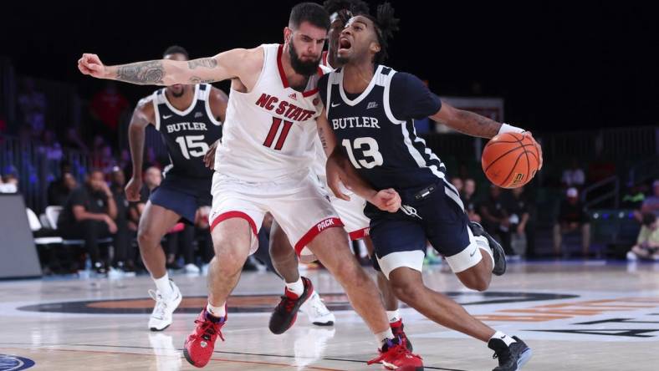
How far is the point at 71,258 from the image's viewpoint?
49.2 ft

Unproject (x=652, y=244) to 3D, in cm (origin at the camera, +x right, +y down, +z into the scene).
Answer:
(566, 103, 1694)

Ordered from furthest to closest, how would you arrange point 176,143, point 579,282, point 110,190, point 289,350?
1. point 110,190
2. point 579,282
3. point 176,143
4. point 289,350

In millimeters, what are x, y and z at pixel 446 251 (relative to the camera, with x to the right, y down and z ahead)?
(608, 347, 5047)

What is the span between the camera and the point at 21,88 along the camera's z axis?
17.8 m

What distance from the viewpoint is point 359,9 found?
6.21 meters

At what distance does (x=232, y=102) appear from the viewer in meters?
5.39

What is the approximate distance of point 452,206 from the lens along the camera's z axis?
5.04m

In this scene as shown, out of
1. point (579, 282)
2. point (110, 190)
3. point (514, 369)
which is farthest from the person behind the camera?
point (110, 190)

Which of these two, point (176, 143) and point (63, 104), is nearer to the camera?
point (176, 143)

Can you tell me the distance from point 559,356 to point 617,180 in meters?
17.2

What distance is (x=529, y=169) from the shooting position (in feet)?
15.6

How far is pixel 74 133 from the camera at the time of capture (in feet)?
60.4

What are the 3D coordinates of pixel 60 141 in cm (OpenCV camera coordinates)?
(-517, -84, 1862)

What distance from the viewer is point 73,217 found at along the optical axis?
553 inches

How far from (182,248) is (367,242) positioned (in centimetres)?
853

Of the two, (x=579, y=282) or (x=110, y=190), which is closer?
(x=579, y=282)

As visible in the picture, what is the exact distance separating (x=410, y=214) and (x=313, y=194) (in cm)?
64

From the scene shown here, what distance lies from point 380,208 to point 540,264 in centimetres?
1209

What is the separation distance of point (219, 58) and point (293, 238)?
1.05 metres

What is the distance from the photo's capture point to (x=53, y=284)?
12.4 m

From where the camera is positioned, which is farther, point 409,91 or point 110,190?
point 110,190

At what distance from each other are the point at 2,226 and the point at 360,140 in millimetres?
8985
